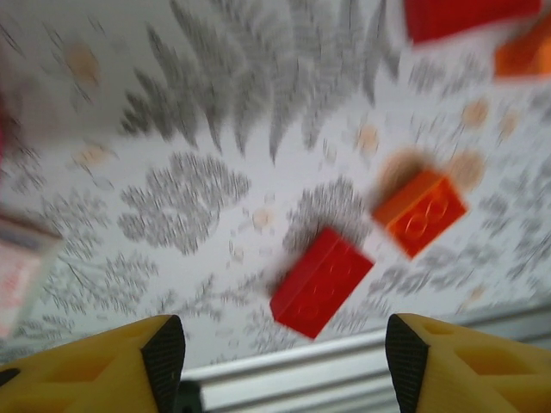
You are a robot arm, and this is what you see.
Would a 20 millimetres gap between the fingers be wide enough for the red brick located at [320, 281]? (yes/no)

No.

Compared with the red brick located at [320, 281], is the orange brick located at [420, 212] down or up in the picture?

up

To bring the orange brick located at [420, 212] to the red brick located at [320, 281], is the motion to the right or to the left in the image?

left

